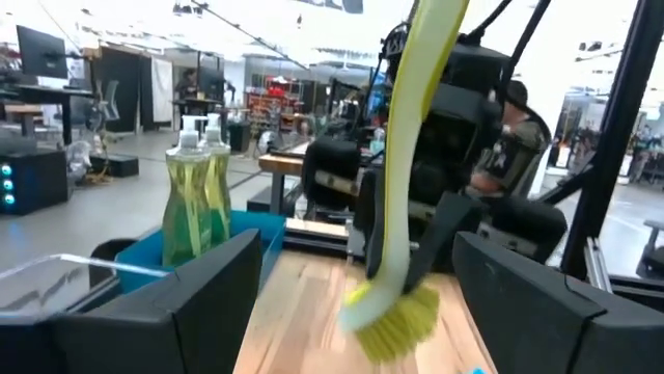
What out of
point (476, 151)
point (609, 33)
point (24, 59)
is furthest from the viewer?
point (609, 33)

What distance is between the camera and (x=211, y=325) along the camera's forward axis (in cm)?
7.0

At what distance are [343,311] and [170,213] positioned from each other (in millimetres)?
391

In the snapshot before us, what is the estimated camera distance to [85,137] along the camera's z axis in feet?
13.07

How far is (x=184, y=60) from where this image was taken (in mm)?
4863

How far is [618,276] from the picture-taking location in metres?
0.67

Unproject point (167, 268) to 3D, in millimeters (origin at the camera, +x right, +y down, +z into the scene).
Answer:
(-253, 120, 507)

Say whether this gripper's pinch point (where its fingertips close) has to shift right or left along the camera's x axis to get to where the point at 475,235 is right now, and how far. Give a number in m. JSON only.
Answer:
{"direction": "right", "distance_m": 0.034}

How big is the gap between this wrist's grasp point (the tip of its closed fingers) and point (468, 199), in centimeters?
14.4

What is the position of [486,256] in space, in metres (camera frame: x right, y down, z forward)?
(0.040, 0.018, 0.088)

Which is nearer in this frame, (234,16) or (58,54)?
(58,54)

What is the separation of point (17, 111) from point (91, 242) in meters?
1.62

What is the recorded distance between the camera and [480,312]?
92 millimetres

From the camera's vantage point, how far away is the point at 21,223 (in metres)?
2.57

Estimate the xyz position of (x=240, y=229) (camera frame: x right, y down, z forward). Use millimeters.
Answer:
(-190, 80, 677)

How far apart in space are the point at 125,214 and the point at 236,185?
1.25 meters

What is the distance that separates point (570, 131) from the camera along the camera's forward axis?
4.31 metres

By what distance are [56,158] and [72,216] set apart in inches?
22.01

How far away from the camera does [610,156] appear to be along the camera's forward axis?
577 mm

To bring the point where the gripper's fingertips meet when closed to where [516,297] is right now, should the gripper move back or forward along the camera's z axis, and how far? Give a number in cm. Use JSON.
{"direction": "back", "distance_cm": 3.2}

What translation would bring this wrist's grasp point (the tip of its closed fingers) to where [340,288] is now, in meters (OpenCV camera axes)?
(0.001, 0.147, 0.454)

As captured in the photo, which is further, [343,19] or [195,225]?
[343,19]

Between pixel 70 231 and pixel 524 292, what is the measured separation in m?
3.23

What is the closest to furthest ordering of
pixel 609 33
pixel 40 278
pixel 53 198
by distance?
1. pixel 40 278
2. pixel 53 198
3. pixel 609 33

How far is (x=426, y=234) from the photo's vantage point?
0.22m

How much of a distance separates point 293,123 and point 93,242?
10.315ft

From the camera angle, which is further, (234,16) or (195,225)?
(234,16)
